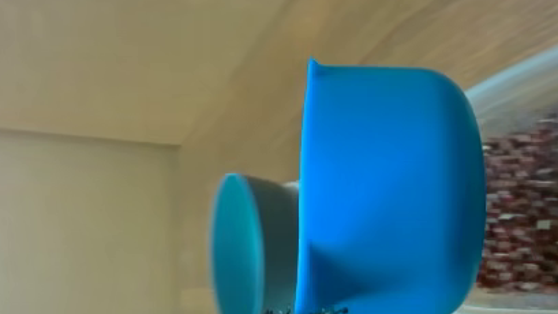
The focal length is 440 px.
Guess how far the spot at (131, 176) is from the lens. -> About 123.2 centimeters from the camera.
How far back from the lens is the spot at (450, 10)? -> Approximately 33.2 centimeters.
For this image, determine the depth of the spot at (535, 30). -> Depth: 26.4 centimeters.
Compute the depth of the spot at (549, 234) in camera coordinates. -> 20.3 centimeters from the camera.
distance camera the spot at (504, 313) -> Around 20.7 centimeters.
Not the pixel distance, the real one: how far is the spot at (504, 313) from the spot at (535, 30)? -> My estimate is 17.2 centimeters.
